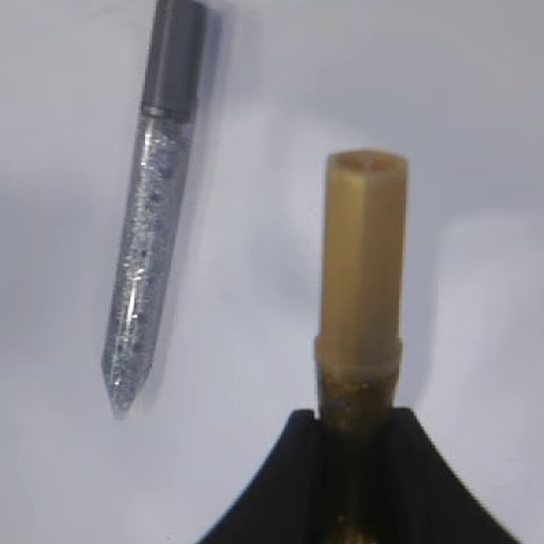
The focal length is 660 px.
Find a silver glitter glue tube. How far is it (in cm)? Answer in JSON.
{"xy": [151, 220], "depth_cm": 19.7}
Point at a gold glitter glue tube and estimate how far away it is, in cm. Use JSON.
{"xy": [364, 261], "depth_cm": 9.4}
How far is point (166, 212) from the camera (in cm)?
19.9
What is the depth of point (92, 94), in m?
0.201
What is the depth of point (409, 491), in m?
0.088
